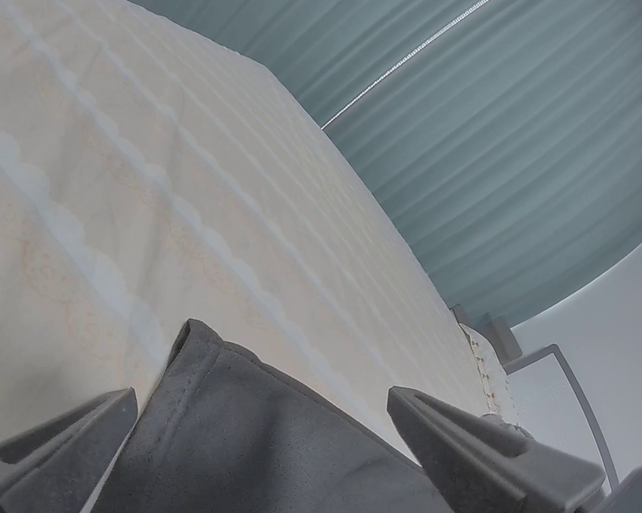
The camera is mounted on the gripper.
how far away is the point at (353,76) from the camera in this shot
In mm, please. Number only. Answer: 1227
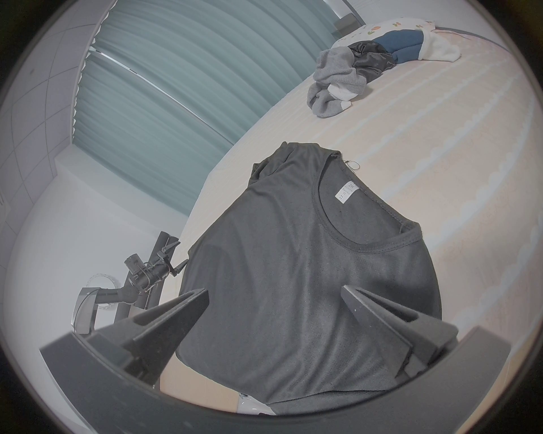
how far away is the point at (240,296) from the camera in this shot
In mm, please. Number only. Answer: 241
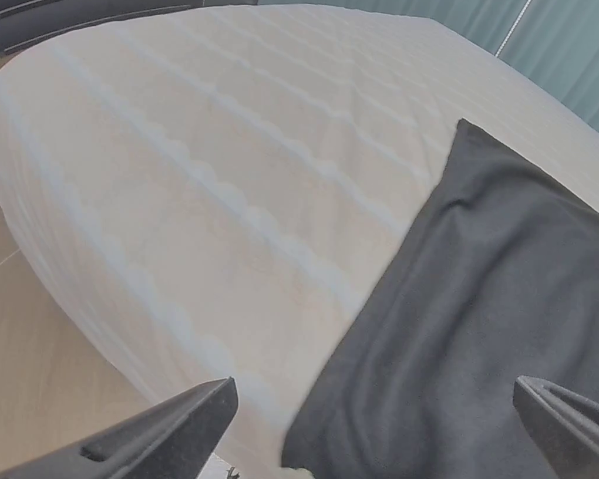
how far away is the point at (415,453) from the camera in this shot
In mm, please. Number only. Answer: 122
